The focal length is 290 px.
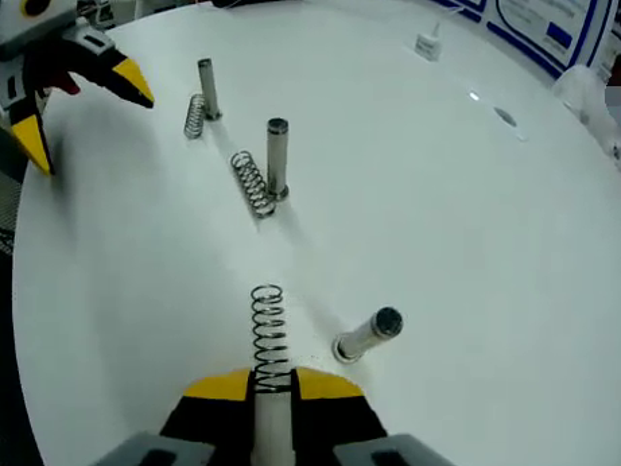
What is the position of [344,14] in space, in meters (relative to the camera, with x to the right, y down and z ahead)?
(0.091, -0.478, 0.487)

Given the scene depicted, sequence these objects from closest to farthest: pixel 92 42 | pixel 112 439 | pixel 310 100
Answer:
pixel 112 439 → pixel 92 42 → pixel 310 100

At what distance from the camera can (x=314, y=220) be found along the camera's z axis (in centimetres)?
18.1

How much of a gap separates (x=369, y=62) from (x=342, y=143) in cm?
19.8

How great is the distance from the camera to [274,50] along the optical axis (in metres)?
0.323

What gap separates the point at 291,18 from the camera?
428mm

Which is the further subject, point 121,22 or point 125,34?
point 121,22

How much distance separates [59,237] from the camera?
14.8cm

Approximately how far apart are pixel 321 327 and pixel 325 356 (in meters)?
0.016

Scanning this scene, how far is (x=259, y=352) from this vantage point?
0.440 feet

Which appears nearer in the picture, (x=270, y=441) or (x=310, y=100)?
(x=270, y=441)

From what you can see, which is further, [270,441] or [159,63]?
[159,63]

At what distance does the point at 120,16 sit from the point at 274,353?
2.928m

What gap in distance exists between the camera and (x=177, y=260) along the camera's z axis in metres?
0.154

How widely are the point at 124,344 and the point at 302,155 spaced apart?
0.178 metres

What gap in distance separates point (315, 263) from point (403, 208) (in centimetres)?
7.9

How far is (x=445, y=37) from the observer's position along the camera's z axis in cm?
52.6

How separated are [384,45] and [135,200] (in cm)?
43.9

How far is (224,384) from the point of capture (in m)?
0.094

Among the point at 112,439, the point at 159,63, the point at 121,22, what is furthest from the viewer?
the point at 121,22

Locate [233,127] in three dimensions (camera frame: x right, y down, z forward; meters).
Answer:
(-0.063, -0.090, 0.223)

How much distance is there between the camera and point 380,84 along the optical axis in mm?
297

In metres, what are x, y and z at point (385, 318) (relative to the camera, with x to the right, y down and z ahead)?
(0.026, 0.029, 0.093)
